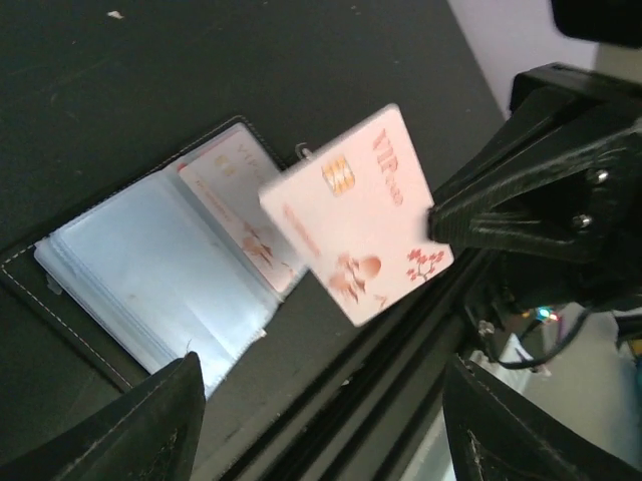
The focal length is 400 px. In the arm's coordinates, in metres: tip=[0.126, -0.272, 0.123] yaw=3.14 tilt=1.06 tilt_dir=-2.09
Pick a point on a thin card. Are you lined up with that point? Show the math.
Thin card: at (351, 209)
Spot straight below the gripper: (160, 393)
Offset right in the picture ≈ 0.021 m
Offset up in the picture ≈ 0.059 m
Picture right, in the arm's axes = (cos(yaw), sin(yaw)) = (cos(3.14), sin(3.14)) = (-1.000, 0.002)
Picture up, in the arm's axes = (-sin(yaw), cos(yaw)) = (-0.002, -1.000)
Move = offset right · picture right + offset up · picture up = 0.021 · (-1.000, 0.002) + 0.059 · (-0.002, -1.000) = (-0.021, -0.059) m
Target = tip + move = (0.126, -0.272) + (-0.021, -0.059) = (0.105, -0.331) m
Length of the move = √((-0.021)² + (-0.059)²) = 0.063 m
Lined up (within 0.02 m)? 0.063 ≥ 0.02, so no
